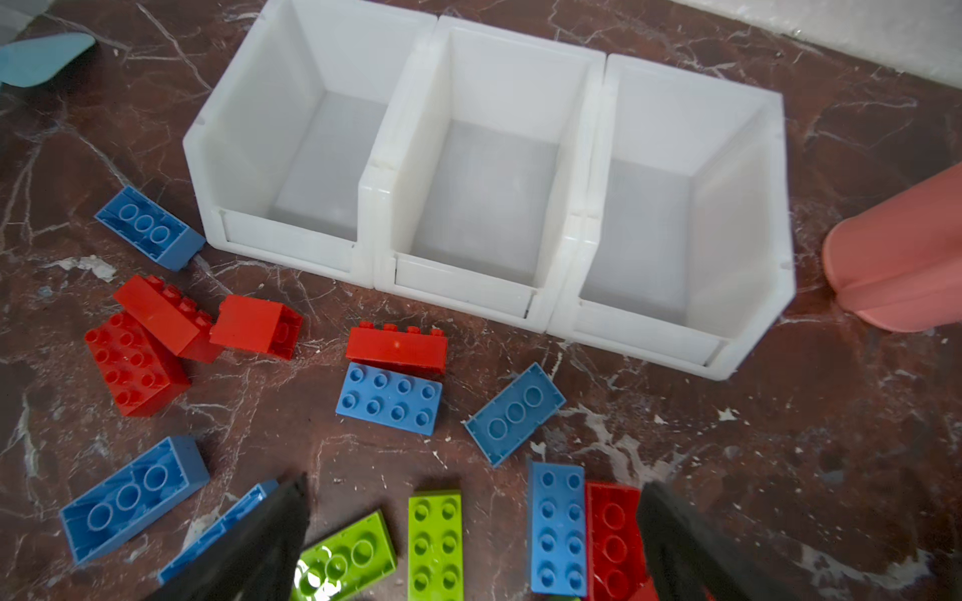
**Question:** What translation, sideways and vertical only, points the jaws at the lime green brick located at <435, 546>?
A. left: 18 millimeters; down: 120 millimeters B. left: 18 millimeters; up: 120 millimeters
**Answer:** A

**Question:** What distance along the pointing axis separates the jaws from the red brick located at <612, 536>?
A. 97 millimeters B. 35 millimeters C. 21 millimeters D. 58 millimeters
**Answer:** D

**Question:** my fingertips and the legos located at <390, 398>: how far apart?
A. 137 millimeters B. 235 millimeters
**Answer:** A

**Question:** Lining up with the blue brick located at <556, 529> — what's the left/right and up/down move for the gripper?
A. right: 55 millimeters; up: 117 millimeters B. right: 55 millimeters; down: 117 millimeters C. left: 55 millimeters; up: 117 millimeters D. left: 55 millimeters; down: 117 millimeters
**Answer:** B

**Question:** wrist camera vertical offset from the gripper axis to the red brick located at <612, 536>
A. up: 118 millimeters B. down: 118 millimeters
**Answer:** B

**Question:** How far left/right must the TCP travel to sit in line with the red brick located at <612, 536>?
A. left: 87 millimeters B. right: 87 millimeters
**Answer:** B

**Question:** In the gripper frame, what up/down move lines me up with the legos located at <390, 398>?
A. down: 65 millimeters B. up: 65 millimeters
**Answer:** A

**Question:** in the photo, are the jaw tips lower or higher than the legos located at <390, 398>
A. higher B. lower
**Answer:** B

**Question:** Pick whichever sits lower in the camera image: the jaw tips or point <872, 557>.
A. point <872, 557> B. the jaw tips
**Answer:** A

